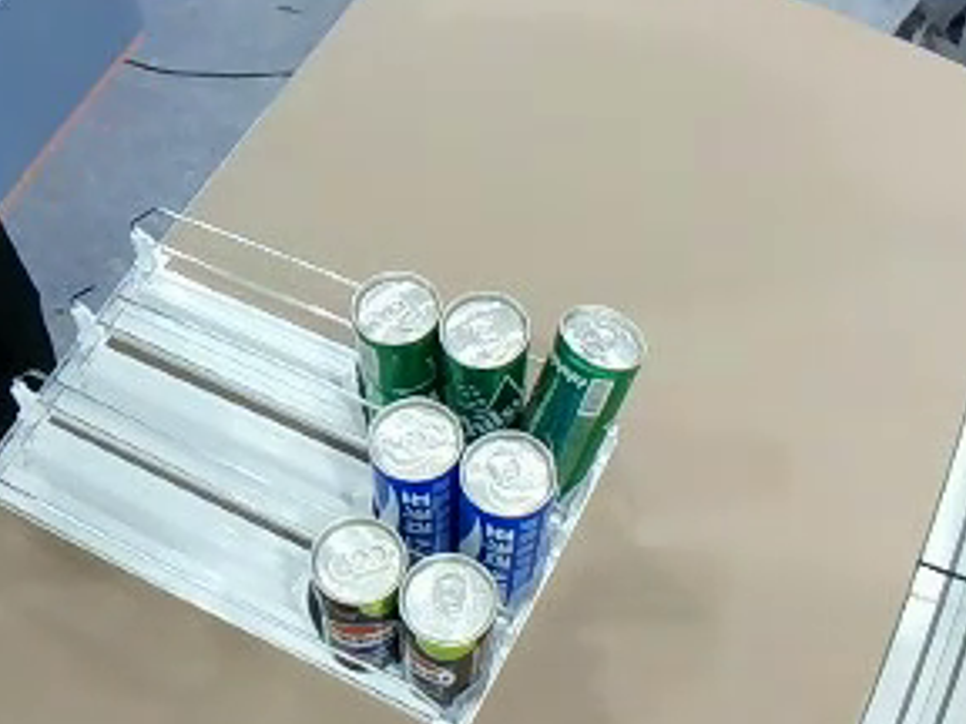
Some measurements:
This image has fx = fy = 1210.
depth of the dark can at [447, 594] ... 62.2 centimetres
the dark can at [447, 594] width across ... 4.5 centimetres
